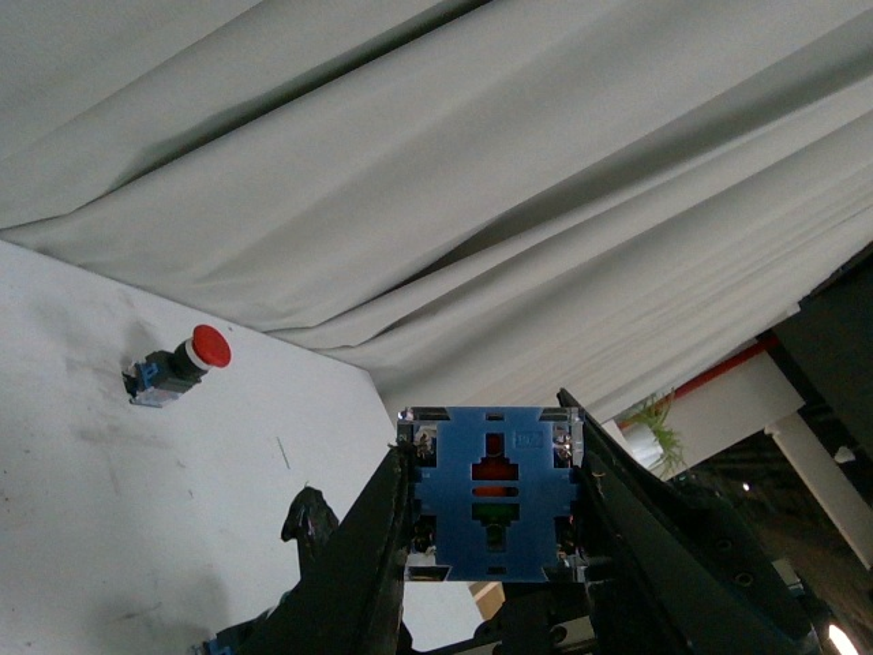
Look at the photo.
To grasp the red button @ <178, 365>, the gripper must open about 0.03 m.
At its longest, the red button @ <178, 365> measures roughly 0.08 m.
